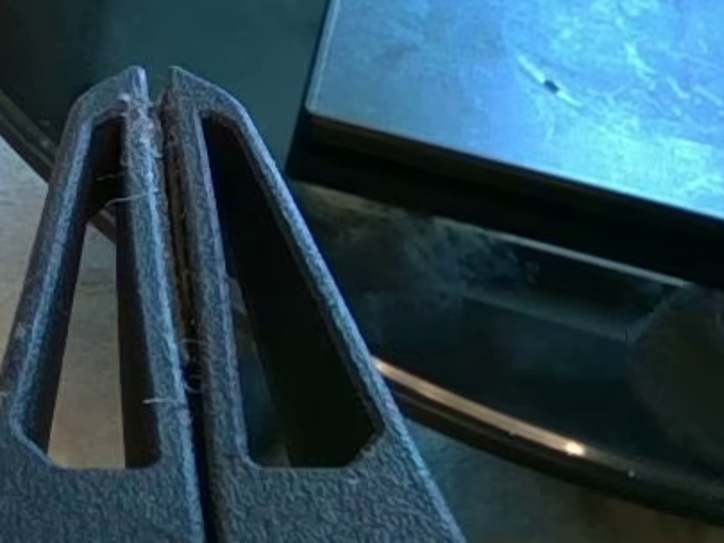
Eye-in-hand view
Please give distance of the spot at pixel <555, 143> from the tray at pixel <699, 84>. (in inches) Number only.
3.7
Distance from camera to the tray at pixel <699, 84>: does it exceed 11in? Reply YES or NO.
YES
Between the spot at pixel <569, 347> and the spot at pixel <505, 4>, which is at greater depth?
spot at pixel <505, 4>
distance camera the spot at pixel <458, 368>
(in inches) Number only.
18.6
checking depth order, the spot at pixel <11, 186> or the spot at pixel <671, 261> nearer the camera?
spot at pixel <671, 261>
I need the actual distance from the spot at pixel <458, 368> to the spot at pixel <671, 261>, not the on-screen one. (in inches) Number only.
4.8
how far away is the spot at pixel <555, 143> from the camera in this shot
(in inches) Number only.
22.2
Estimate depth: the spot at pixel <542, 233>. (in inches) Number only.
21.0
